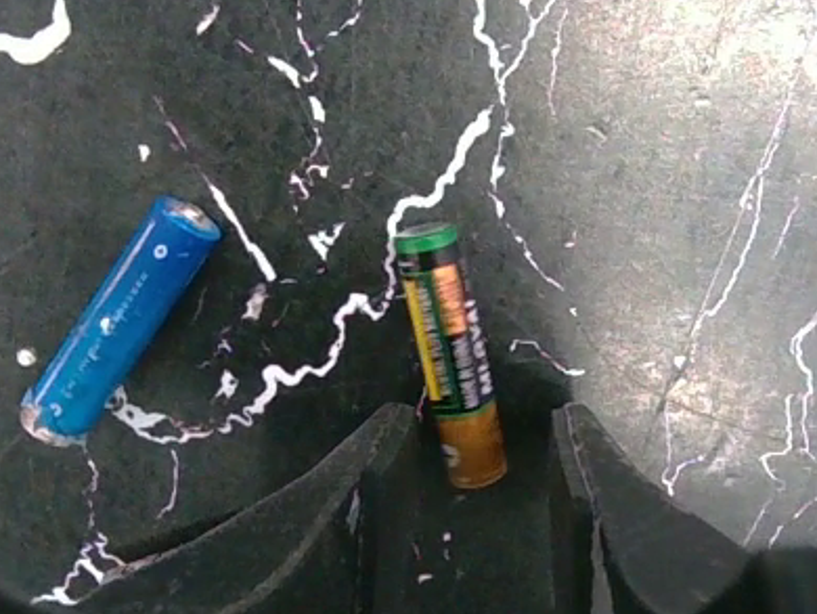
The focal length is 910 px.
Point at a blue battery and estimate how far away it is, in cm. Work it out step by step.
Location: (156, 267)
Opposite edges: (41, 438), (196, 207)
Span in the image = sqrt((196 - 41)^2 + (438 - 207)^2) = 278 px
Real span: about 4.4 cm
Distance = focal length * real span / span in the image = 910 * 4.4 / 278 = 14.4 cm
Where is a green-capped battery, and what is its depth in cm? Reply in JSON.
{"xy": [440, 302], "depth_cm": 13.9}
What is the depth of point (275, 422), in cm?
15.1
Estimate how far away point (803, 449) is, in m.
0.160
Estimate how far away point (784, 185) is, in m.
0.145
